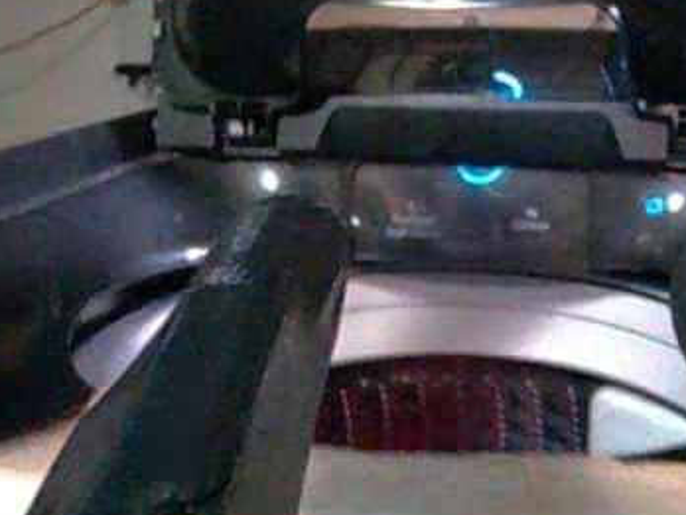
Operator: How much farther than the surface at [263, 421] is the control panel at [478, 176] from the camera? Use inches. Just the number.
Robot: 19.0
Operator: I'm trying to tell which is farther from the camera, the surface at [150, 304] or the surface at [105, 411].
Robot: surface at [150, 304]
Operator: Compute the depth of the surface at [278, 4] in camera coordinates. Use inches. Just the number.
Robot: 21.0
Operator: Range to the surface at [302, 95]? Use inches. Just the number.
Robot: 22.0
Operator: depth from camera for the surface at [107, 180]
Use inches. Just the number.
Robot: 20.3
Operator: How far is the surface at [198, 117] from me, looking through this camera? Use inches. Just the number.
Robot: 22.3
